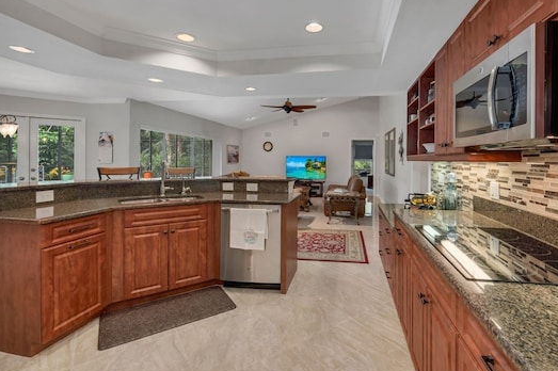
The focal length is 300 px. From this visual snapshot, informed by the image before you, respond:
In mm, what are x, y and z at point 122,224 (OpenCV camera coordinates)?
(-1346, 339, 2742)

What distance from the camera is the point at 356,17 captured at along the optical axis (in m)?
2.65

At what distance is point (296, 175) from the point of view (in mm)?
10166

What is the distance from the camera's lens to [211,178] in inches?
153

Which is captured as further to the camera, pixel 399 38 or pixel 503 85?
pixel 399 38

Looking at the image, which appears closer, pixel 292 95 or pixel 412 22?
pixel 412 22

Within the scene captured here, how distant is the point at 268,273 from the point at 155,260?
1084mm

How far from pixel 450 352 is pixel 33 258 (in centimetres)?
251

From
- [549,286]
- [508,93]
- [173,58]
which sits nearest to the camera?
[549,286]

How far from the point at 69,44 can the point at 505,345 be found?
3622 mm

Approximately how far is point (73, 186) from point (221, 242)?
147 centimetres

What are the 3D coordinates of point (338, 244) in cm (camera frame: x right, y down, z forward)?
(99, 97, 487)

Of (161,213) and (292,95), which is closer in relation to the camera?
(161,213)

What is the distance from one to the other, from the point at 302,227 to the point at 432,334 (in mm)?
4830

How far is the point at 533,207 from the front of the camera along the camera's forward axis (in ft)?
5.27

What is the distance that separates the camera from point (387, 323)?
7.90 ft

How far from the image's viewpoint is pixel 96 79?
13.8 ft

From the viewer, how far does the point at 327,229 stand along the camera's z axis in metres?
5.96

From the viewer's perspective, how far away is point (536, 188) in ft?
5.19

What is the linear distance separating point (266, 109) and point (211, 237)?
5.56 metres

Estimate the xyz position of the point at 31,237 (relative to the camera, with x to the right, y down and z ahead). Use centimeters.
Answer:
(-163, 34, 215)

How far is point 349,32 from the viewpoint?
9.73 feet

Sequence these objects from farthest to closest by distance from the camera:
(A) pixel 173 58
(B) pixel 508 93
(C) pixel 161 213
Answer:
(A) pixel 173 58
(C) pixel 161 213
(B) pixel 508 93
